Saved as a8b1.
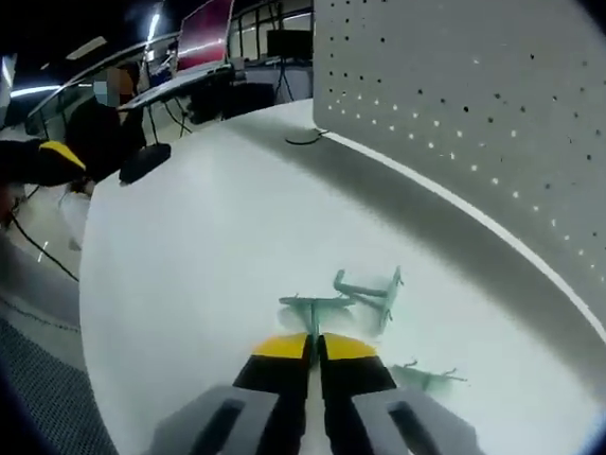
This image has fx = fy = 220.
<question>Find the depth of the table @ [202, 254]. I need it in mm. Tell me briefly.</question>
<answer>The table @ [202, 254] sits about 168 mm away.</answer>
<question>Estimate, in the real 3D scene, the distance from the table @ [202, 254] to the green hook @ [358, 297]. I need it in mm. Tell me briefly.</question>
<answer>That's roughly 123 mm.</answer>
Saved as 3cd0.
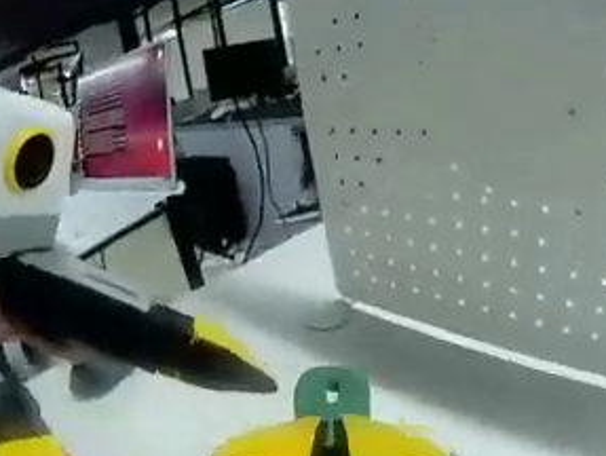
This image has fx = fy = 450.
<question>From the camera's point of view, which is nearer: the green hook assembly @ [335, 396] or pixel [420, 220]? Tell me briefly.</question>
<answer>The closer one is the green hook assembly @ [335, 396].</answer>
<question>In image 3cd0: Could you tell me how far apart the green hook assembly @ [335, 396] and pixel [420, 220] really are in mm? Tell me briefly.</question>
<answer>Around 273 mm.</answer>
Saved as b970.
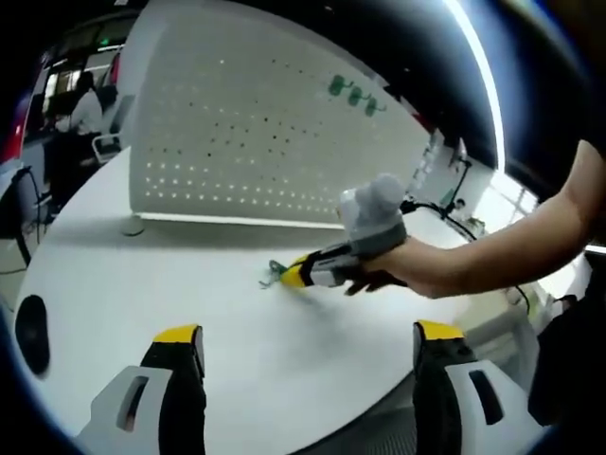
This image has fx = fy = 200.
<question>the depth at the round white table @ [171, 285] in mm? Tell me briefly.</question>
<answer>About 209 mm from the camera.</answer>
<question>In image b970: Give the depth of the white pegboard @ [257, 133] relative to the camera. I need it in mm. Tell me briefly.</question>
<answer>301 mm or so.</answer>
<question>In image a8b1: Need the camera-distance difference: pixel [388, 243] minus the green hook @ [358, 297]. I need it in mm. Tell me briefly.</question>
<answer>About 32 mm further away.</answer>
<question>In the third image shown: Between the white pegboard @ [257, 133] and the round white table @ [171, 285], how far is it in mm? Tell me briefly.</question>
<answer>263 mm</answer>
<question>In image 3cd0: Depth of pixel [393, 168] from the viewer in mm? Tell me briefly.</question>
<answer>386 mm.</answer>
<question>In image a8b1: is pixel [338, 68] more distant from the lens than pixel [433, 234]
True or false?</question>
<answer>True.</answer>
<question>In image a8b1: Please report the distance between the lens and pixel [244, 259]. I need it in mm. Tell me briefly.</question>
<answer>Close to 164 mm.</answer>
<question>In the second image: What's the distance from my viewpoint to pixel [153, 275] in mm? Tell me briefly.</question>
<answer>Maybe 2533 mm.</answer>
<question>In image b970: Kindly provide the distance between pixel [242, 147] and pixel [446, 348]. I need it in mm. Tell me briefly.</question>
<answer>My estimate is 353 mm.</answer>
